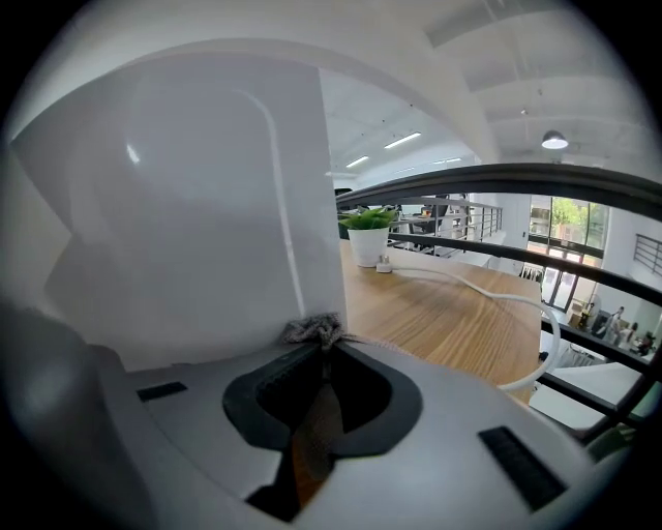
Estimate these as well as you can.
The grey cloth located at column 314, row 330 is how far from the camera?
Somewhere near 10.7 cm.

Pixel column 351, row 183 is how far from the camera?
Somewhere near 514.9 cm.

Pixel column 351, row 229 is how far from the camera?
Somewhere near 39.8 cm.

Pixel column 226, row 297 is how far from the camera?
Somewhere near 8.7 cm.

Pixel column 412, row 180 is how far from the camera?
Somewhere near 51.3 cm.

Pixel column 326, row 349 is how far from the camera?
Somewhere near 9.9 cm.

